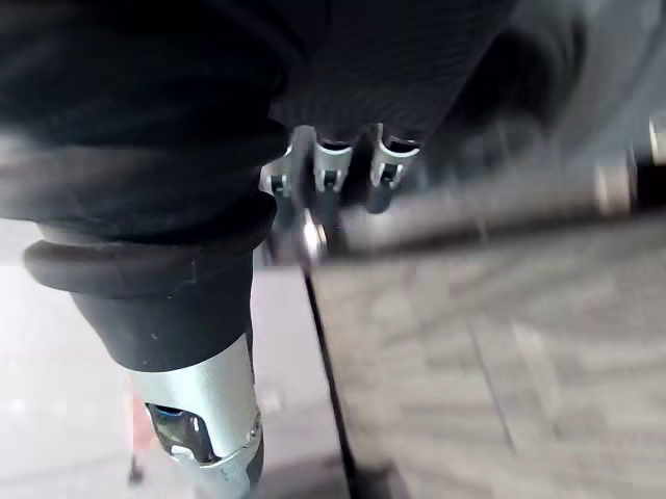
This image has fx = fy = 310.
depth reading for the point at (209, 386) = 6.6 centimeters
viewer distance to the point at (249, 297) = 6.6 centimeters
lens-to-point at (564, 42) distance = 21.4 centimeters
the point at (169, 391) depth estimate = 6.4 centimeters
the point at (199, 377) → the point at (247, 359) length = 1.1 centimeters
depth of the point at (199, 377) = 6.4 centimeters
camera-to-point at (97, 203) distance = 3.9 centimeters
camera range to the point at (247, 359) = 7.2 centimeters
